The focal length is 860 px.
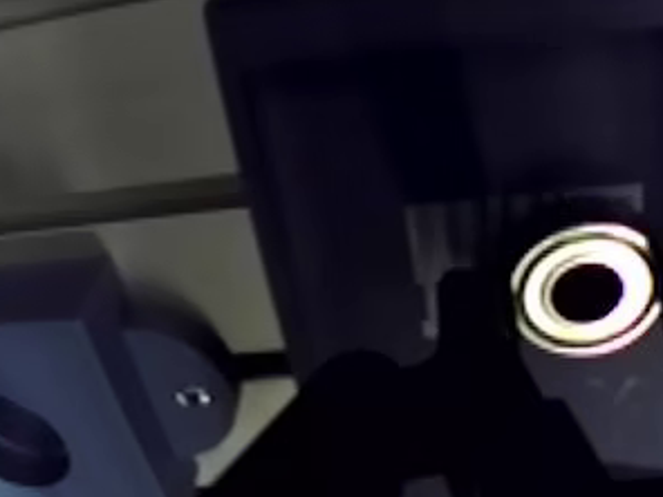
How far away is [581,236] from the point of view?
0.549ft

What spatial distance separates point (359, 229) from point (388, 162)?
0.018 meters

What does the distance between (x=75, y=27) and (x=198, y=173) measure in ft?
0.136

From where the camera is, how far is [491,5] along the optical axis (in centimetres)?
12.9

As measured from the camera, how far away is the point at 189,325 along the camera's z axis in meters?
0.208

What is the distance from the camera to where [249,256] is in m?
0.198

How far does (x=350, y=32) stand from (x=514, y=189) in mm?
57

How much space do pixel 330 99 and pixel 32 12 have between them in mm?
69

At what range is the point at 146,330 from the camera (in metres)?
0.202

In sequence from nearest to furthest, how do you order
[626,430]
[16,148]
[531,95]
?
[531,95] → [16,148] → [626,430]

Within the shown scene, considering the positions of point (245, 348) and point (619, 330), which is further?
point (245, 348)

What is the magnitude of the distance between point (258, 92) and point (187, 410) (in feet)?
0.315

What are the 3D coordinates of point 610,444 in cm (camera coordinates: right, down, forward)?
(7.2, 5.3, 21.4)

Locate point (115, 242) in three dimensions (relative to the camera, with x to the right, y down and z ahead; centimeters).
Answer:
(-5.1, -0.1, 20.0)

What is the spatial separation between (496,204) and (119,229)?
0.087 m

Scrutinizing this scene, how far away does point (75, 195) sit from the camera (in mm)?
198

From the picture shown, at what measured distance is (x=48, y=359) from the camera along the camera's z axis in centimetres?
18.9

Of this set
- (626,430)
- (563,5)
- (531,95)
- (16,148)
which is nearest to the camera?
(563,5)

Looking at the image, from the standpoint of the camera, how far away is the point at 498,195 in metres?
0.175

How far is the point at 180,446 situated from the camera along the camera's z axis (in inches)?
8.66

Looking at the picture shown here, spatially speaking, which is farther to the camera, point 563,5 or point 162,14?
point 162,14

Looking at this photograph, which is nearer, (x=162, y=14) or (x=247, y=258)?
(x=162, y=14)

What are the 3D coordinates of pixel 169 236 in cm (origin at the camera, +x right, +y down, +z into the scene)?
(-3.8, -0.3, 19.7)
